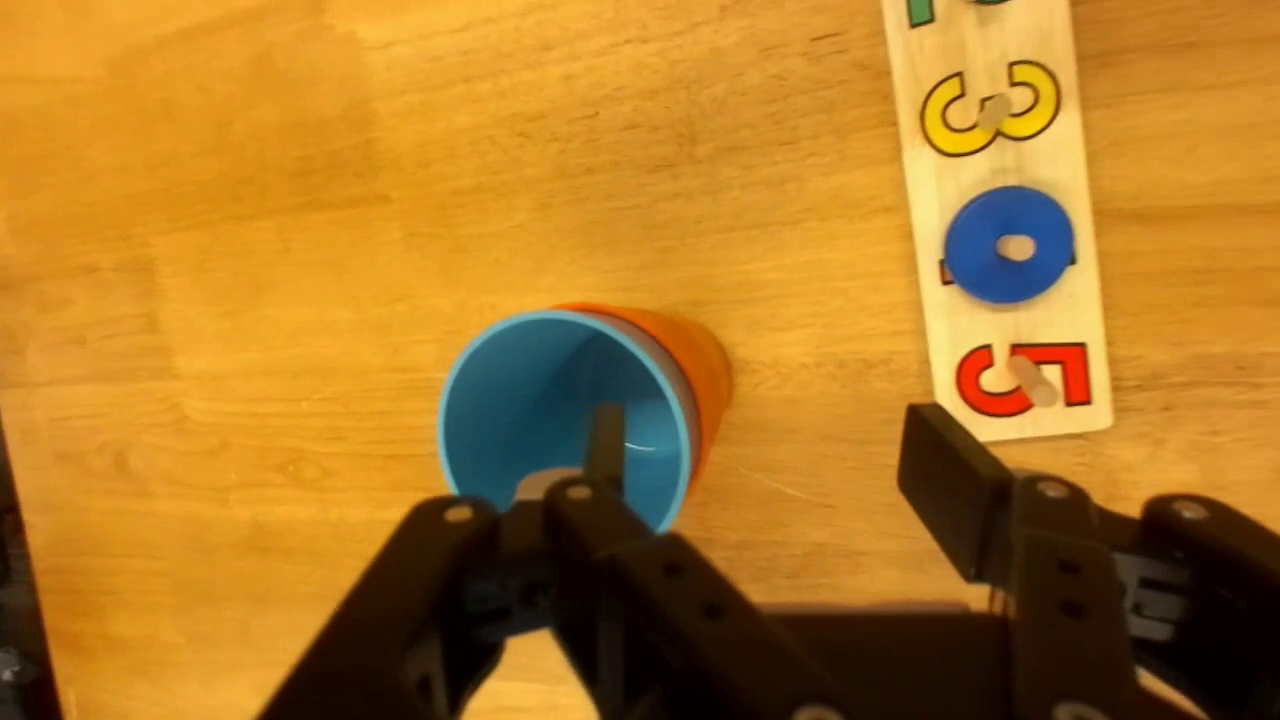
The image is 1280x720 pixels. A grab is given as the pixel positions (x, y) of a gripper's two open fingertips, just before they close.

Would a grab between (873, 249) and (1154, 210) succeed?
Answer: Yes

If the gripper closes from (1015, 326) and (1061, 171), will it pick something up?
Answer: Yes

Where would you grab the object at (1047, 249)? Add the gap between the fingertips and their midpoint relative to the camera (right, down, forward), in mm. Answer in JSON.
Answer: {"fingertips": [[1005, 332], [1007, 153]], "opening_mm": 59, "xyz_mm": [122, -40, 245]}

